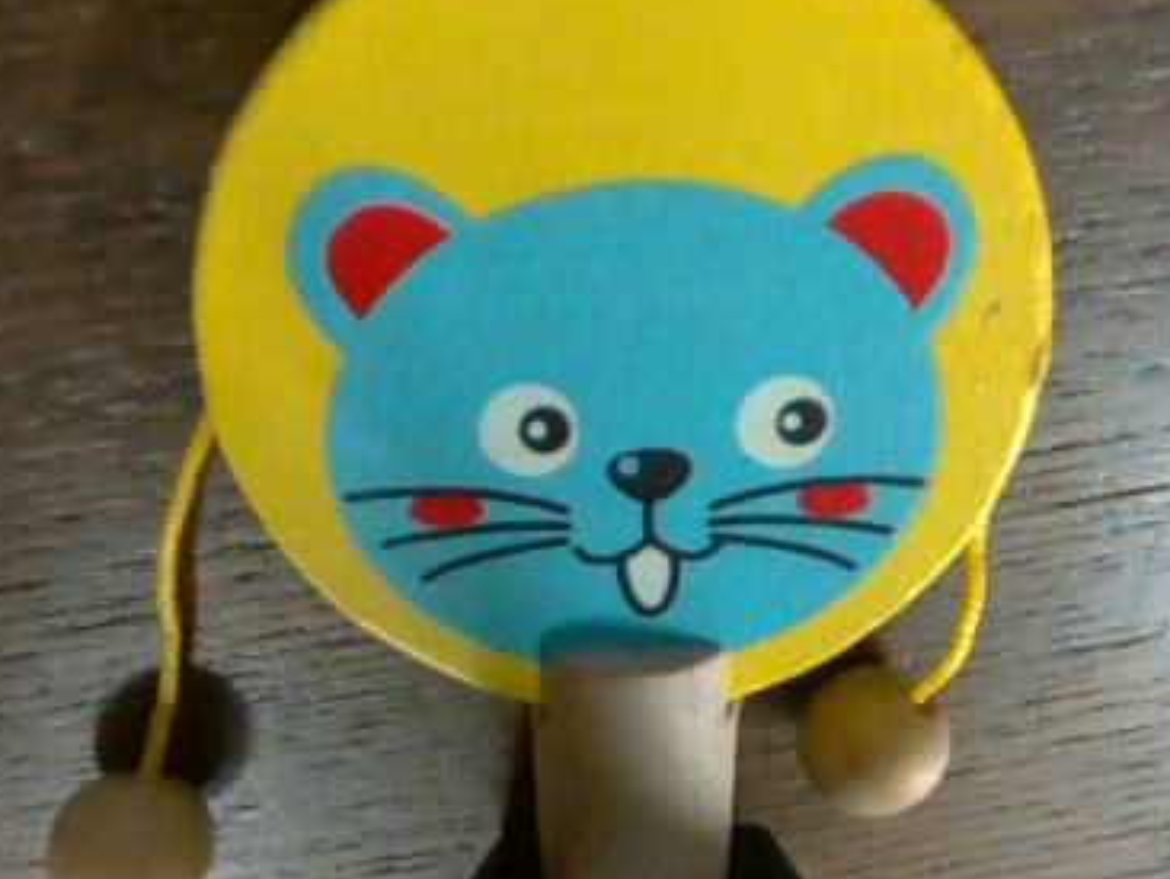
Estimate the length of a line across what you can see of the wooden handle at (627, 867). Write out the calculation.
Real size ~ 1.4 cm
Endpoints: (545, 867), (727, 867)
Size in the image = 727 - 545 = 182 px
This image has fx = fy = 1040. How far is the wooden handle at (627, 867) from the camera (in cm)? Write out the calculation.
Distance from the camera = focal length * real size / size in the image = 1040 * 1.4 / 182 = 8.0 cm
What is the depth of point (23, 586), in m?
0.079
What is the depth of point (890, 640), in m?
0.089
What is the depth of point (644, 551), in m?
0.072
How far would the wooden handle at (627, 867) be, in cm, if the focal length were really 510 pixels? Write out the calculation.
Distance from the camera = focal length * real size / size in the image = 510 * 1.4 / 182 = 3.9 cm
